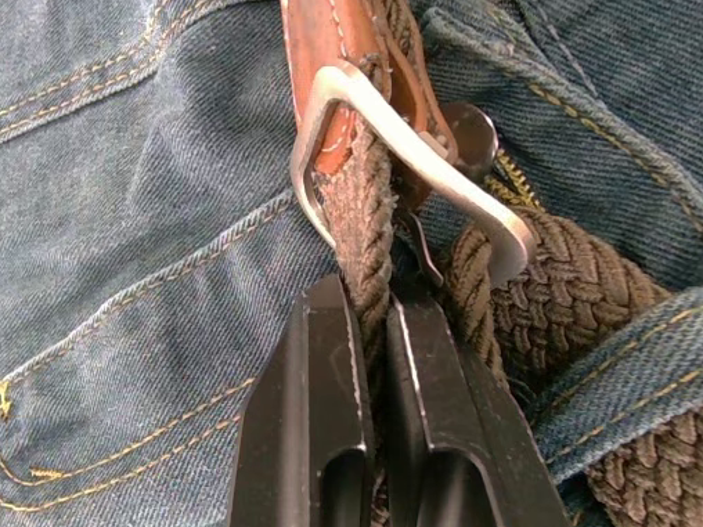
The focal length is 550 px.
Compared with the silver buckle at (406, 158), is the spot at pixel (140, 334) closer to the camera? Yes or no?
No.

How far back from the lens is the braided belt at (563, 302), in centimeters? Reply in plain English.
The braided belt at (563, 302) is at a depth of 8.5 cm.

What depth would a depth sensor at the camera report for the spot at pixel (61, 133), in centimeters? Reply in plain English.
The estimated depth of the spot at pixel (61, 133) from the camera is 15.7 cm.

